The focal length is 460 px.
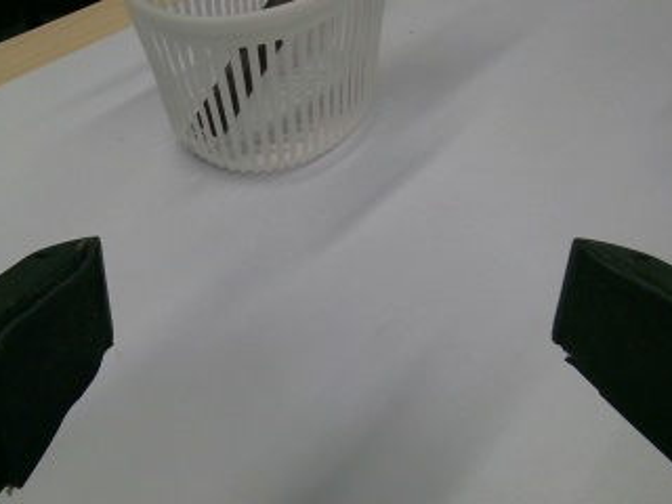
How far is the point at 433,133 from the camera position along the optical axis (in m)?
0.27

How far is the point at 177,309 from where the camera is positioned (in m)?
0.20

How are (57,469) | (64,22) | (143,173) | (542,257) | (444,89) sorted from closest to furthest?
(57,469) < (542,257) < (143,173) < (444,89) < (64,22)

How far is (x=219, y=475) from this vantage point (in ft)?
0.53

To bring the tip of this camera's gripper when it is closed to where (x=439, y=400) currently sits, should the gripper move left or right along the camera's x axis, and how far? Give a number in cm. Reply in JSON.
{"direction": "right", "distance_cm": 3.9}

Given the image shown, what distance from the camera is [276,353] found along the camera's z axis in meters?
0.19

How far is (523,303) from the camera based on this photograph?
20.8 centimetres

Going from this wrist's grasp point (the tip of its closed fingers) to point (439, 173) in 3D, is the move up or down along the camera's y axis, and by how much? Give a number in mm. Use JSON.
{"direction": "up", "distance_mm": 45}

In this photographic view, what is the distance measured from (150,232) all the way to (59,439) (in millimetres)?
101

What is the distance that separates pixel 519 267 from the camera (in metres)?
0.22

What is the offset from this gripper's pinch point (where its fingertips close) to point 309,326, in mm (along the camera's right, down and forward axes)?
(-13, 30, 85)

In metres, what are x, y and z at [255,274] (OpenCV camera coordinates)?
(-0.038, 0.010, 0.212)

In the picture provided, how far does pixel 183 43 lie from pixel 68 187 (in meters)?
0.12

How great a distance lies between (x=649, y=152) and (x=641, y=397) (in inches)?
9.56

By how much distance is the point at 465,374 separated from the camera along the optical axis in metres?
0.19

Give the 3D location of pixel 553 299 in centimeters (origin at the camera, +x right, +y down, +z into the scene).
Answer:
(9.6, 2.1, 21.0)

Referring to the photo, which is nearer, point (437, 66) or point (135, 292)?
point (135, 292)

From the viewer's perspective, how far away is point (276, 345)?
0.19 m

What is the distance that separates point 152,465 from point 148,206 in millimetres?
129

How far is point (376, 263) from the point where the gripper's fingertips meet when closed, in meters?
0.11

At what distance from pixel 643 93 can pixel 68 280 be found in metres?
0.35

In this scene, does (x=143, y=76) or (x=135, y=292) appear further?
(x=143, y=76)

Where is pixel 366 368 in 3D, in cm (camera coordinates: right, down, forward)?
(1.2, 4.8, 18.7)

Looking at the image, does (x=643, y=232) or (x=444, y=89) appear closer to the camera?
(x=643, y=232)

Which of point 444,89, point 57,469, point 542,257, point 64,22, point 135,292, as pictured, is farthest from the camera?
point 64,22

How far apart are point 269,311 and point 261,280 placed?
1.7 centimetres

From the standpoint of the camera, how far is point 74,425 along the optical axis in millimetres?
168
